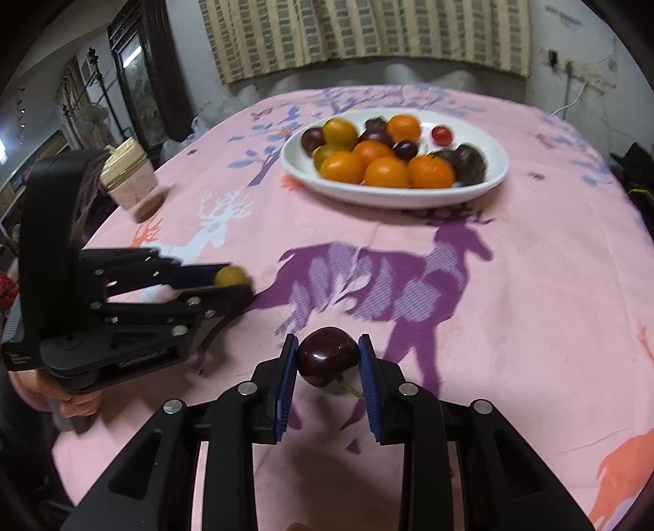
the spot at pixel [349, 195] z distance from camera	0.189 meters
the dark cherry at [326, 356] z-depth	0.102 meters
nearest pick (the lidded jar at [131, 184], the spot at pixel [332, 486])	the spot at pixel [332, 486]
